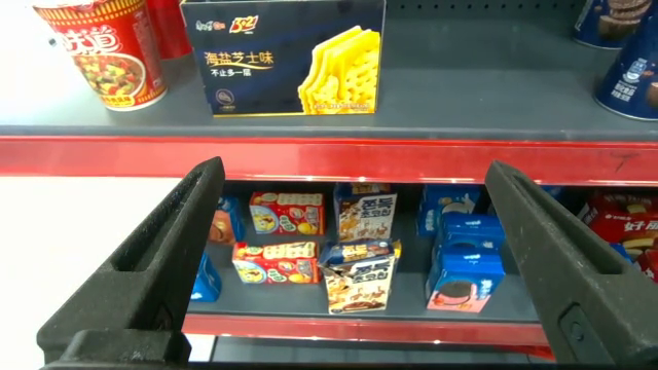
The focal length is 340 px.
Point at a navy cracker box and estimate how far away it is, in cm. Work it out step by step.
Position in the image: (293, 56)
Edge pixels: (195, 58), (379, 58)
Size in the image = 379 - 195 = 184 px
Real size: about 15.7 cm
Distance from the camera = focal length * real size / size in the image = 340 * 15.7 / 184 = 29.0 cm
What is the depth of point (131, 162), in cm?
34.2
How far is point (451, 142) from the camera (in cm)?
30.2
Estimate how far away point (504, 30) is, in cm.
46.4
